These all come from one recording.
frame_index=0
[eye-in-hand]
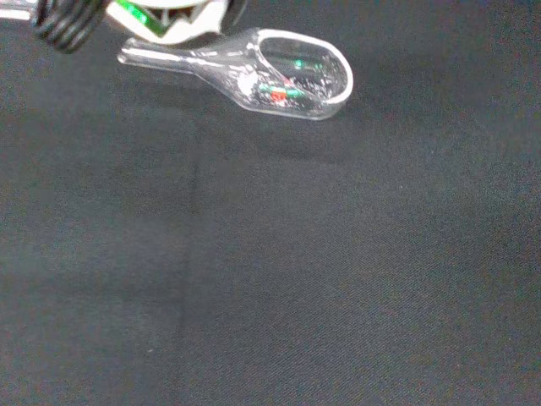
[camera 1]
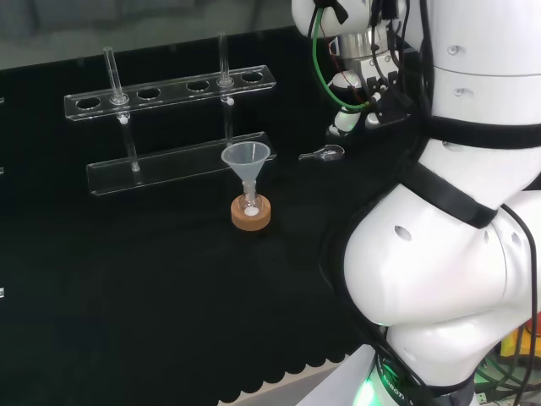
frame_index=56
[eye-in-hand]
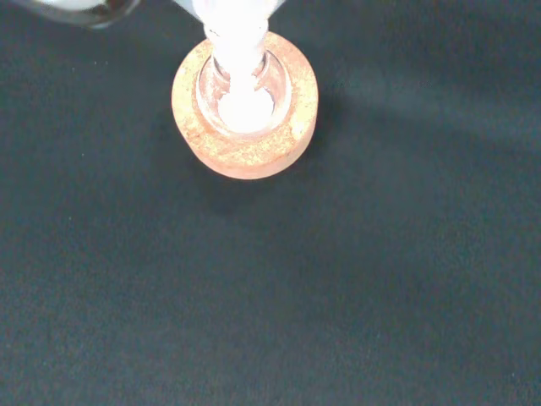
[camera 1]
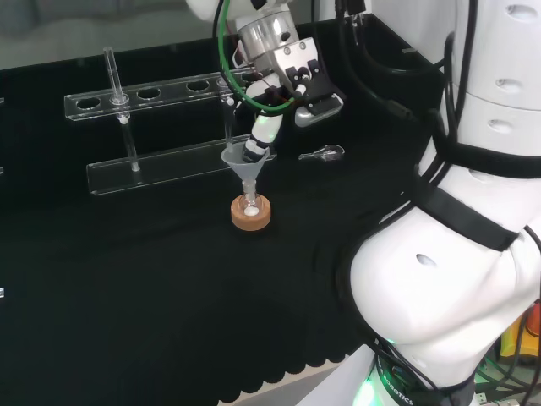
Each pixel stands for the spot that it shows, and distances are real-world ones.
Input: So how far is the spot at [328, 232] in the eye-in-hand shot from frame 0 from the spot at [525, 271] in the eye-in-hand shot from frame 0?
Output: 8.6 centimetres.
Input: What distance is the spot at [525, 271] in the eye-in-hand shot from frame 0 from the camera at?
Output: 22.3 centimetres.
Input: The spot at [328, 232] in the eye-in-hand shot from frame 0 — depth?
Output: 22.4 centimetres.
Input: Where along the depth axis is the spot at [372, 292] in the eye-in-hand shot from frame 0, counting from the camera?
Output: 21.4 centimetres.
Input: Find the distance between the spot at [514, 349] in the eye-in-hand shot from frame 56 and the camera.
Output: 28.0 centimetres.
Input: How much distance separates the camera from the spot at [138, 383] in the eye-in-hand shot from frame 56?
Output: 27.8 centimetres.
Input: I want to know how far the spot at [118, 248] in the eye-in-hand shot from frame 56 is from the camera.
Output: 29.2 centimetres.
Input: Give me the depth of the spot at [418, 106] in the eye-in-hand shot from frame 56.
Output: 30.6 centimetres.
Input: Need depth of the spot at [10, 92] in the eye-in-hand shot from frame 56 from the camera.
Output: 31.0 centimetres.
